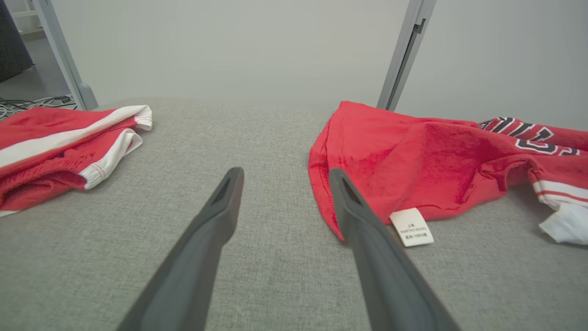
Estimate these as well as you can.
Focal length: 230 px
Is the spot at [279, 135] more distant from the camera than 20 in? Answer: no
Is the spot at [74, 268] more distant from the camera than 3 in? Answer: yes
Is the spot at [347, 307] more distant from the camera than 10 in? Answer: no
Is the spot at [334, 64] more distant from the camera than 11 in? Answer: yes
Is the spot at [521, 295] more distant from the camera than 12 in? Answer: no
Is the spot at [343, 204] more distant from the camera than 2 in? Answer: yes
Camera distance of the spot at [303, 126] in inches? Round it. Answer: Maybe 13 in.
